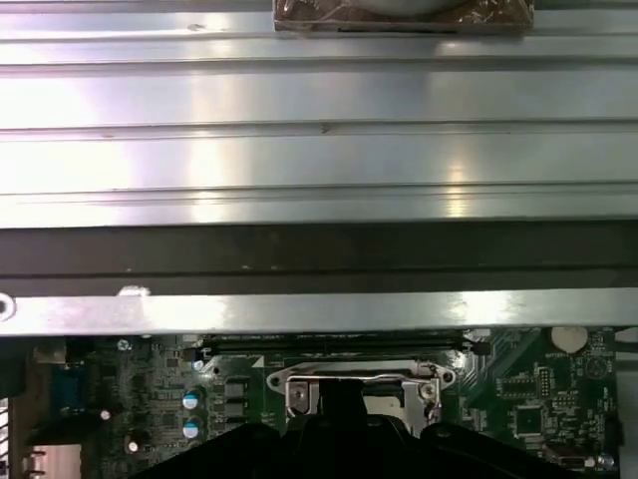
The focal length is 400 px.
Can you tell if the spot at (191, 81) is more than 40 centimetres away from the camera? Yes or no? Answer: No.
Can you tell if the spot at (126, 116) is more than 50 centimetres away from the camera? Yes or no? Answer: No.
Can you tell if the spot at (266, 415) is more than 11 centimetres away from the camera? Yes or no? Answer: Yes.
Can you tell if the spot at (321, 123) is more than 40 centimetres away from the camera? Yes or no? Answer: No.
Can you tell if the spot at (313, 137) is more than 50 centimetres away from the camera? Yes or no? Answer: No.
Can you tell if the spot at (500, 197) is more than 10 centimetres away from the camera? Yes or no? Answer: Yes.
